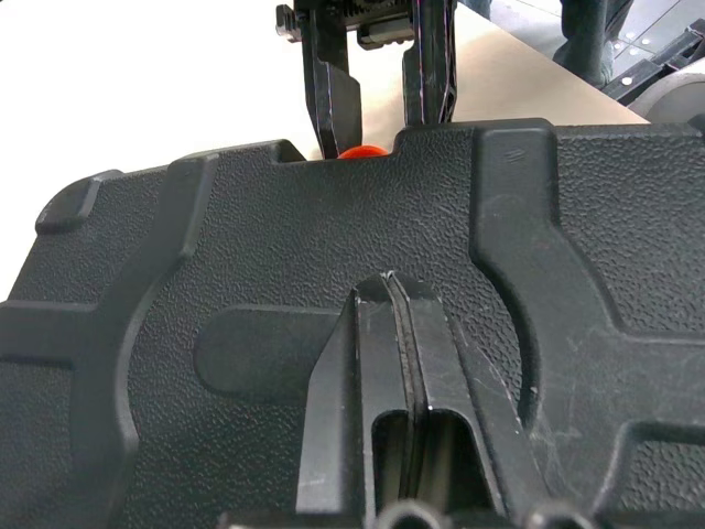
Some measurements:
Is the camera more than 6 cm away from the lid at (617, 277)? Yes
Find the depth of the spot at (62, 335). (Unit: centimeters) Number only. 16.2
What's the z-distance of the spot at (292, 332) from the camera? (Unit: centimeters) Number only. 13.0
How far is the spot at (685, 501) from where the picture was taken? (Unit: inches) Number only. 3.5
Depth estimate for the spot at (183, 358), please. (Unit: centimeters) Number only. 14.1
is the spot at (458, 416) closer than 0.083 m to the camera Yes
